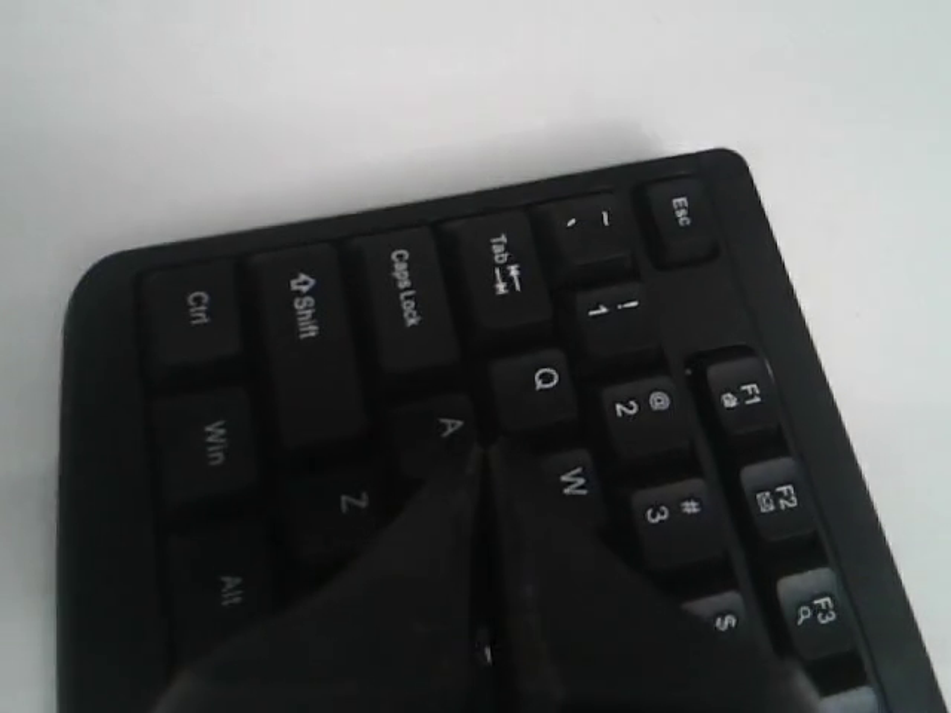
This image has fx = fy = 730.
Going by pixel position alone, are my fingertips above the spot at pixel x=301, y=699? Yes.
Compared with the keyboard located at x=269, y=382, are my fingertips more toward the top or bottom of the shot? The fingertips are nearer the bottom of the shot than the keyboard located at x=269, y=382.
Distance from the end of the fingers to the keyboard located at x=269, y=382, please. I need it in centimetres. Distance is 4.6 cm.
